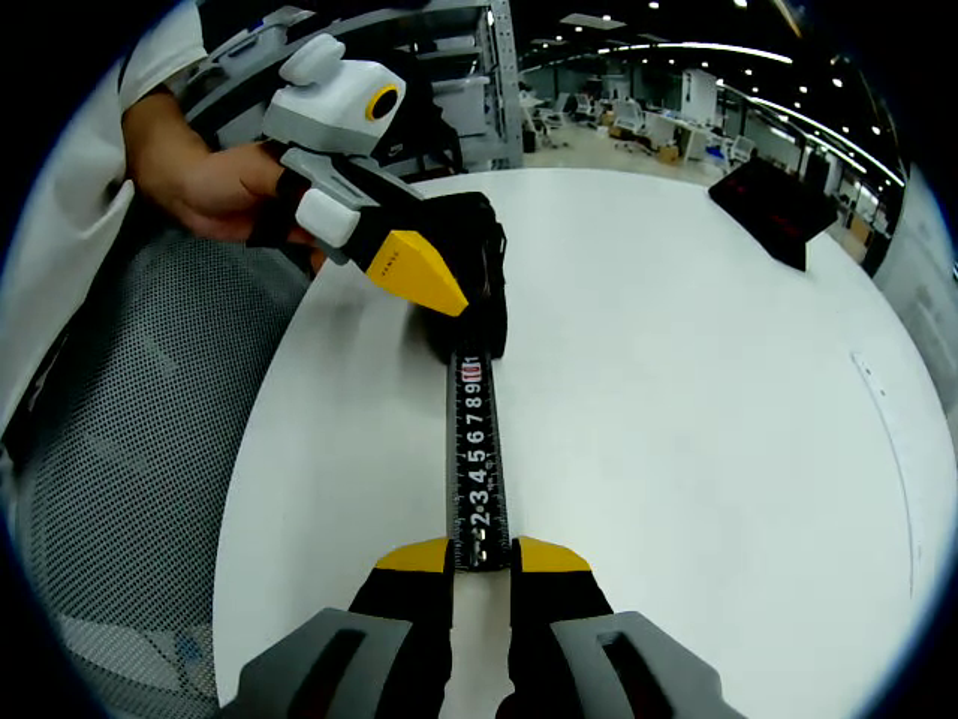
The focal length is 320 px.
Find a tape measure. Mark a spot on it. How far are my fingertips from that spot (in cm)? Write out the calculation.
Where the fingertips would meet: pixel (492, 525), depth ≈ 12.5 cm
Tape measure: pixel (476, 490), depth ≈ 12.7 cm
Ahead = object depth - fingertip depth = 12.7 - 12.5 = 0.2 cm
Right of the fingertips ≈ -0.7 cm
Down from the fingertips ≈ -1.6 cm
Total distance = √(ahead² + right² + down²) = √(0.2² + (-0.7)² + (-1.6)²) = 1.8 cm
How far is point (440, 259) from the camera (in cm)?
14.9
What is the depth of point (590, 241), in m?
0.260
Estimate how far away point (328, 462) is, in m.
0.159
